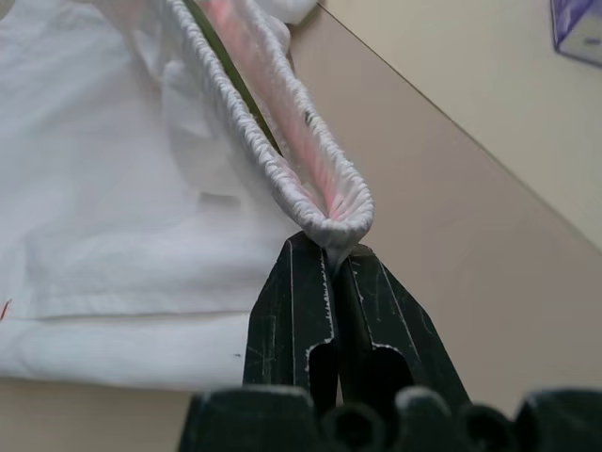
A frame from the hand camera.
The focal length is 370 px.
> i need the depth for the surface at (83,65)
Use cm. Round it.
28 cm
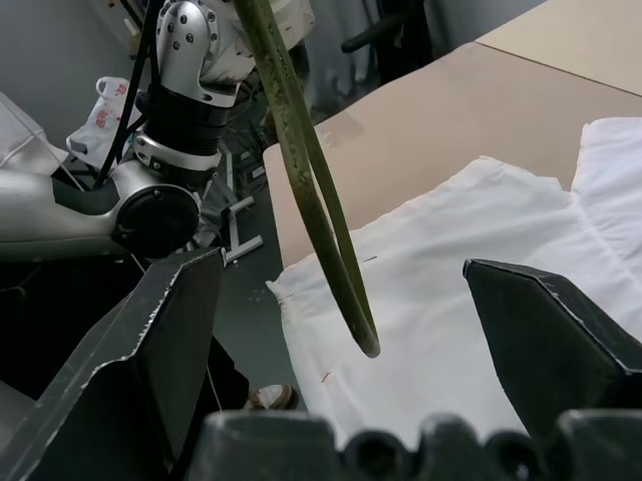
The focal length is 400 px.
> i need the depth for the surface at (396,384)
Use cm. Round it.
26 cm
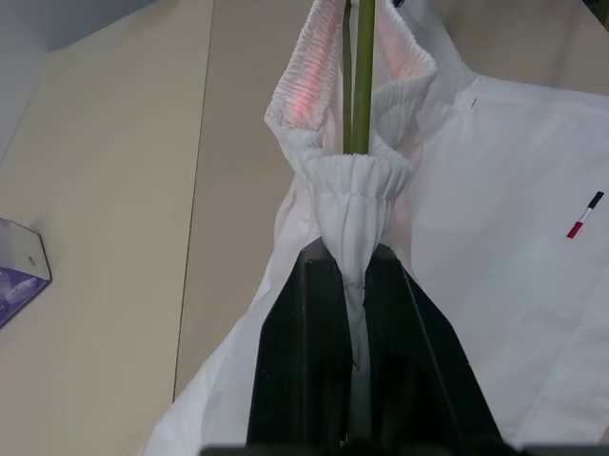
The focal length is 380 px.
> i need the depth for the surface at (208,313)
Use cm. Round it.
30 cm
